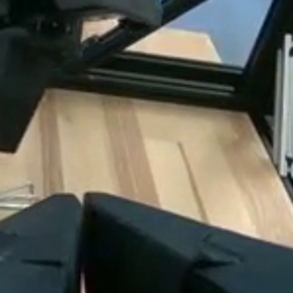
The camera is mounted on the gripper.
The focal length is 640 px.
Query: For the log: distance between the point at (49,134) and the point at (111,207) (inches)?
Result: Best guess: 22.3 inches.
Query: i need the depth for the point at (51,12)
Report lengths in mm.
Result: Around 363 millimeters.
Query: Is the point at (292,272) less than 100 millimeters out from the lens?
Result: yes
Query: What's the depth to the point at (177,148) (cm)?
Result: Looks like 69.4 centimeters.
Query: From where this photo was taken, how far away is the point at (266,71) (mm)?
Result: 751 millimeters or so.
